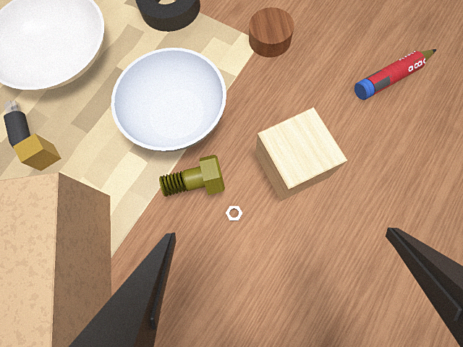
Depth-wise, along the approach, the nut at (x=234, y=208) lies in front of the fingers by 13.5cm.
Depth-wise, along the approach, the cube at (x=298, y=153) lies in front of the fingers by 12.0cm.
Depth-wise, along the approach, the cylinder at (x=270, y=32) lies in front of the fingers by 23.8cm.
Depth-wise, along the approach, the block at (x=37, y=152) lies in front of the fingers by 16.1cm.
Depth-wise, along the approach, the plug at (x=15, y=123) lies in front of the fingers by 19.7cm.
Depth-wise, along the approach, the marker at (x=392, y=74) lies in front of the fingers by 20.0cm.
